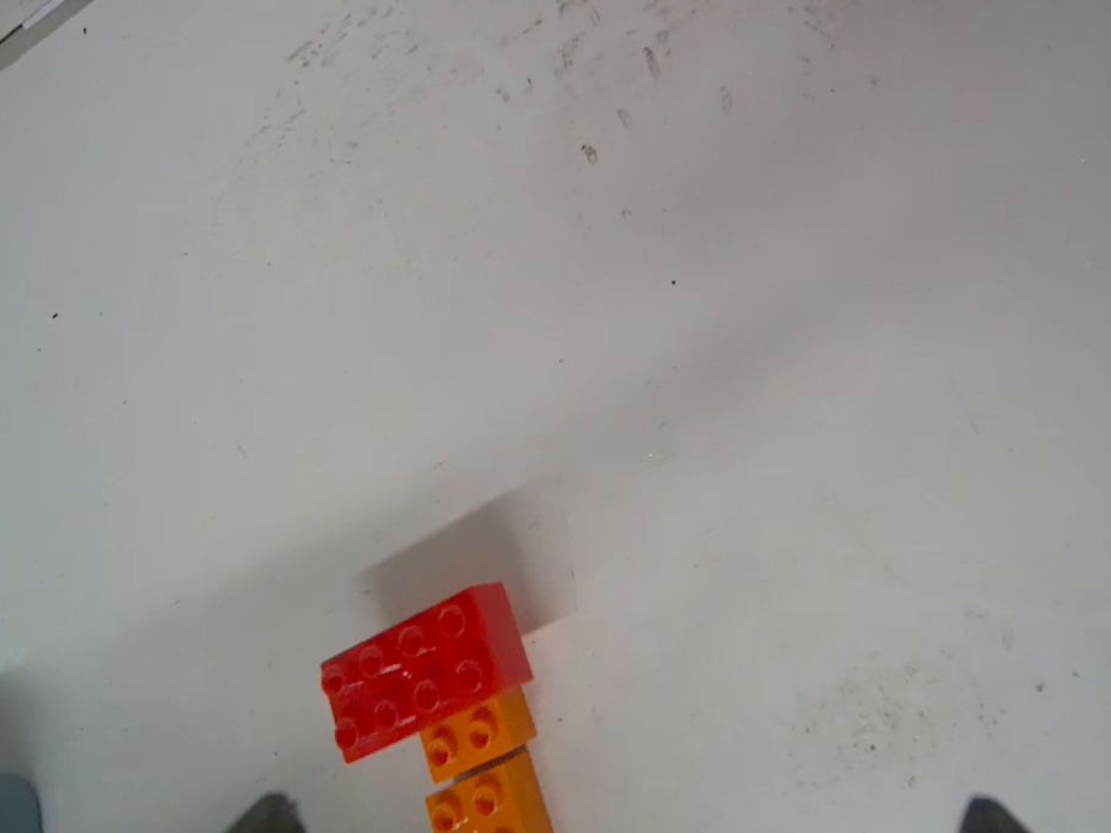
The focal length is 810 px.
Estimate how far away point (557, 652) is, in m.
0.283
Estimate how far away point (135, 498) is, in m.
0.360
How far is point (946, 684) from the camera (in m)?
0.242
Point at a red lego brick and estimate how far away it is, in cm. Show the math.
Pixel: (447, 660)
Opposite edges: (332, 712), (516, 627)
Apparent size = sqrt((516 - 332)^2 + (712 - 627)^2) = 203 px
Real size ≈ 6.7 cm
Depth = focal length * real size / apparent size = 810 * 6.7 / 203 = 26.7 cm
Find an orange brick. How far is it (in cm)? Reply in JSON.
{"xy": [487, 815], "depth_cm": 25.9}
